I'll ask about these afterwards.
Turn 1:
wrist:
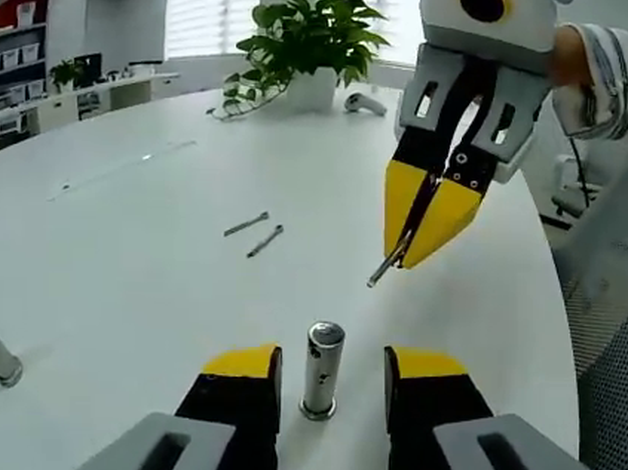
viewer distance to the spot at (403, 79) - 2.09 metres
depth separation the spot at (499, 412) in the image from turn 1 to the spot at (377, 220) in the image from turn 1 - 0.18 metres
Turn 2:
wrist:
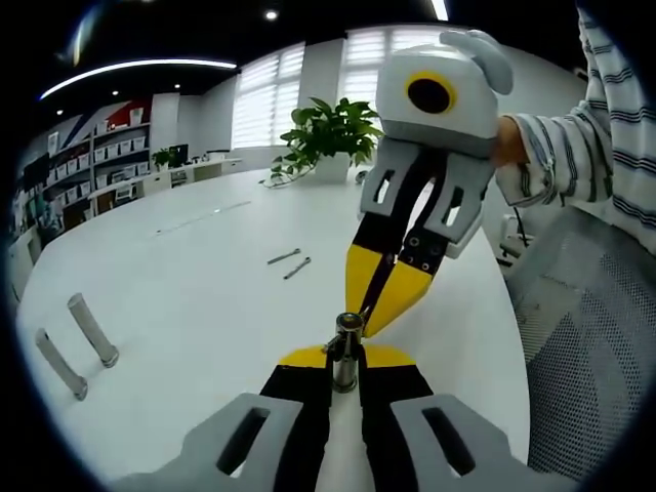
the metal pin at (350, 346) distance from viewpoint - 0.10 metres
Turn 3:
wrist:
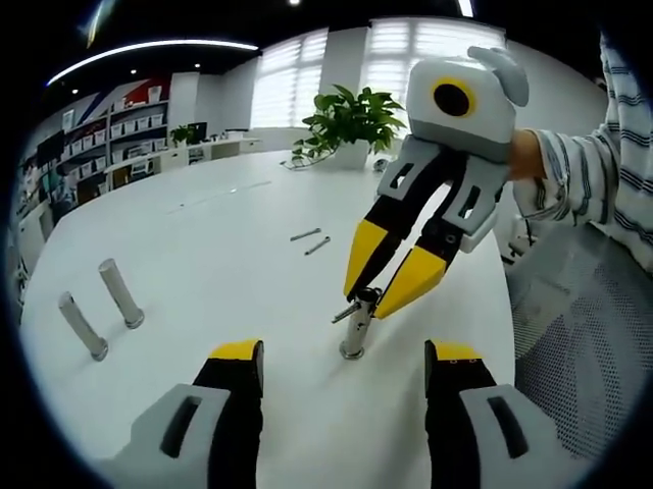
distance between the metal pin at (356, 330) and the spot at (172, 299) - 0.18 metres
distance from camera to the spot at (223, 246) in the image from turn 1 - 0.26 metres
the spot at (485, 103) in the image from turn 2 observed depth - 0.07 metres
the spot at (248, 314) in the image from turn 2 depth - 0.18 metres
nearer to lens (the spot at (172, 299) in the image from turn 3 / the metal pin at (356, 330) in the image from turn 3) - the metal pin at (356, 330) in the image from turn 3
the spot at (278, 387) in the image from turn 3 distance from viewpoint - 0.12 metres
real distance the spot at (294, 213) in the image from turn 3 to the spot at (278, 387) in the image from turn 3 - 0.30 metres
